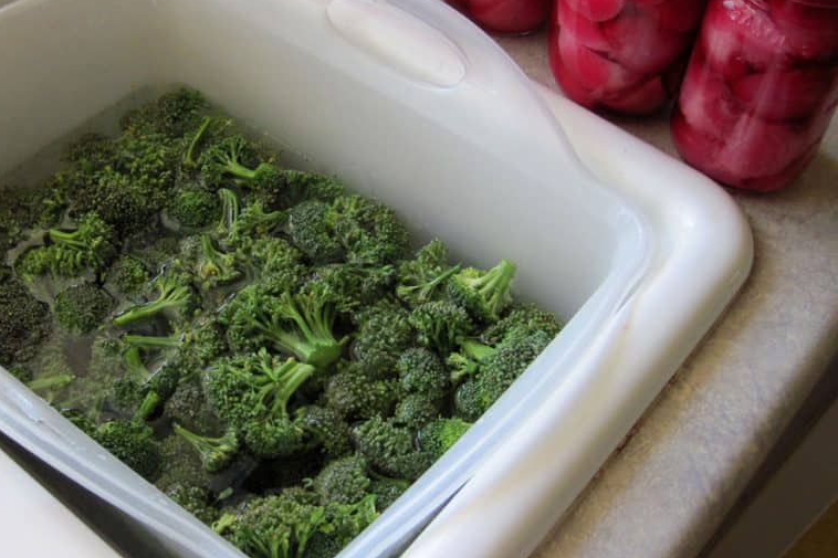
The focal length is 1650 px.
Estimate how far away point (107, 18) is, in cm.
98.3
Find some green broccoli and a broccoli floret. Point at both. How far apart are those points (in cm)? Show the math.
Green broccoli: at (274, 527), depth ≈ 78.8 cm
Broccoli floret: at (285, 325), depth ≈ 88.7 cm
Offset across the image ≈ 9.2 cm
Depth offset = 88.7 - 78.8 = 9.9 cm
Straight-line distance = sqrt(offset across the image^2 + depth offset^2) = sqrt(9.2^2 + 9.9^2) = 13.5 cm
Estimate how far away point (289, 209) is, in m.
0.960
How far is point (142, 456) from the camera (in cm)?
83.5
